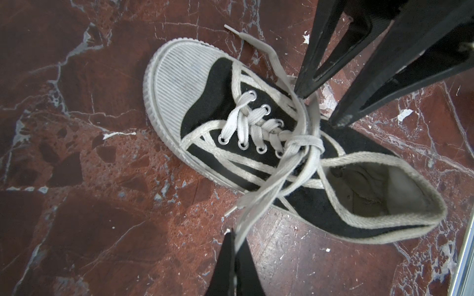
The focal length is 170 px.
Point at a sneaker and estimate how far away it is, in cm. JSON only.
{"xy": [310, 170], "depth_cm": 10.3}
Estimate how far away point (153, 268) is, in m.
0.149
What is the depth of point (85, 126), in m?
0.147
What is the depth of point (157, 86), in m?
0.124
